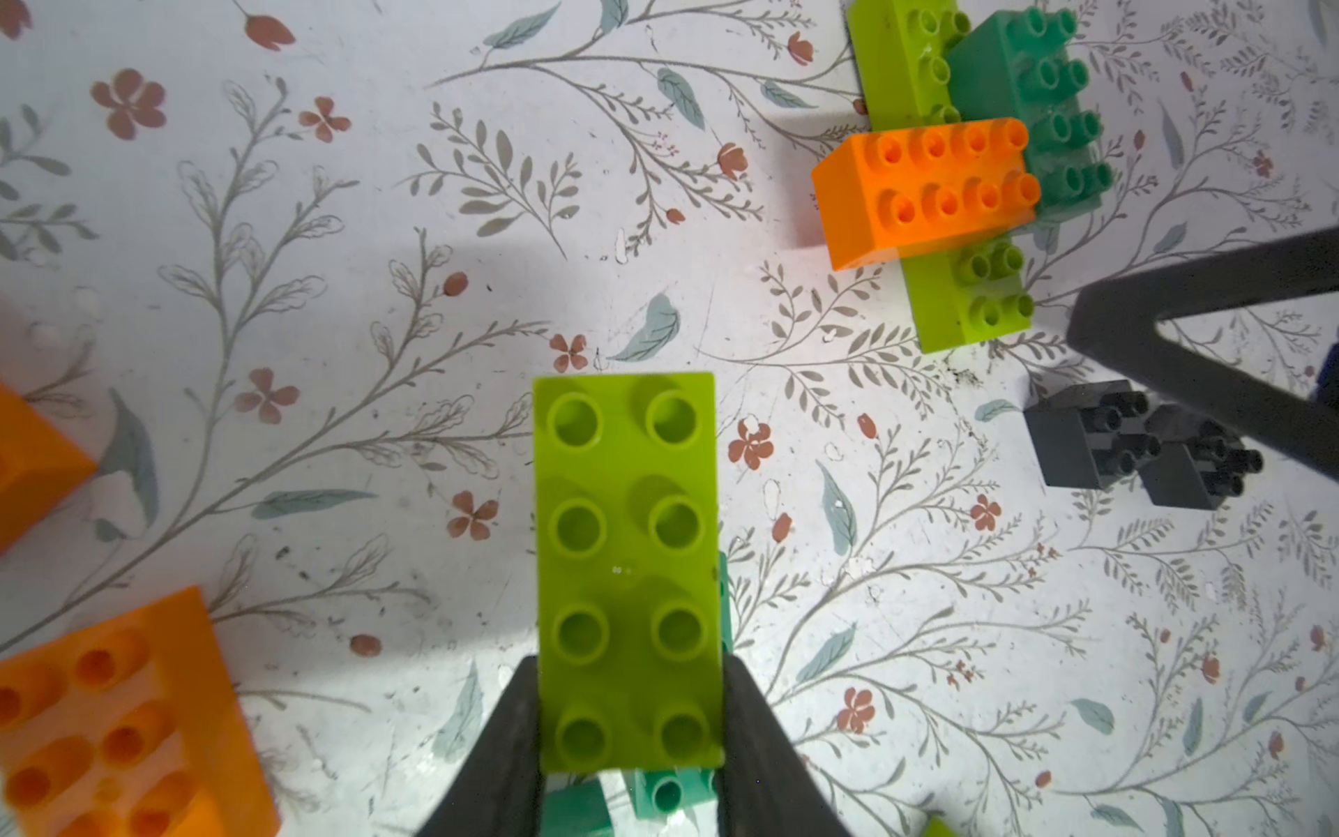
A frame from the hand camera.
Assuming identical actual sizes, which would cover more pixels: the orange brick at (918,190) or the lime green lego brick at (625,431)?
the lime green lego brick

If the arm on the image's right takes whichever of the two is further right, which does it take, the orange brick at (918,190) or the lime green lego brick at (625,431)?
the orange brick

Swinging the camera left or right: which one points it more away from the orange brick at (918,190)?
left

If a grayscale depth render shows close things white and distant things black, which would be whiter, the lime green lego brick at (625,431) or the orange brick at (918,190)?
the lime green lego brick

